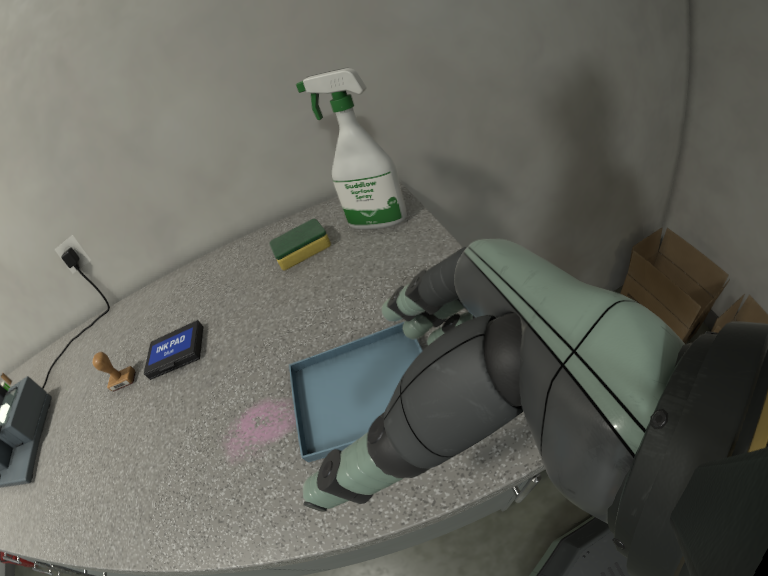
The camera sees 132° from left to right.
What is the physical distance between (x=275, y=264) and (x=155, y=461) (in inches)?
14.80

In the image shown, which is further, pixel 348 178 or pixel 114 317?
pixel 114 317

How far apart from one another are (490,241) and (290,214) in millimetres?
619

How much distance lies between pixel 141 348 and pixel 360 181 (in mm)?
494

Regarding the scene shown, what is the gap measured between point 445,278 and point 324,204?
0.562m

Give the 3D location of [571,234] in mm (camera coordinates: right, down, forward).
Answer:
(649, -185, 1018)

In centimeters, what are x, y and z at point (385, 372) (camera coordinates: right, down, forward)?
(0.2, 9.2, 35.4)

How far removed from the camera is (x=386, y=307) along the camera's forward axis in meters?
0.237

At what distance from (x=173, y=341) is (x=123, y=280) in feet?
1.151

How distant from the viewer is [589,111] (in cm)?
72.9

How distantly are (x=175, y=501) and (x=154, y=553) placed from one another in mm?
77

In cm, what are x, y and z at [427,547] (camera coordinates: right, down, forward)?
(14.4, 85.8, 86.1)

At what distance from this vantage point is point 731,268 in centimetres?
86.2

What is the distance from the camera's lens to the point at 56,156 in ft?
1.321

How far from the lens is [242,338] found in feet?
1.470

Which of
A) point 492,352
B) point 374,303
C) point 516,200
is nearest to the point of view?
point 492,352

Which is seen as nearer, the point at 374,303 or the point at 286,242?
the point at 374,303

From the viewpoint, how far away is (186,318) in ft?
1.701

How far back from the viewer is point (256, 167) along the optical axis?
1.964ft

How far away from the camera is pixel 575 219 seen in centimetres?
97.8

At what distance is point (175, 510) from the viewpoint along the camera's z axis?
0.885 ft

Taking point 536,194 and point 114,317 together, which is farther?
point 536,194

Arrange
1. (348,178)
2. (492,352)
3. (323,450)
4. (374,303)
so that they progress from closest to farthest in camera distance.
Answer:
(492,352)
(323,450)
(374,303)
(348,178)
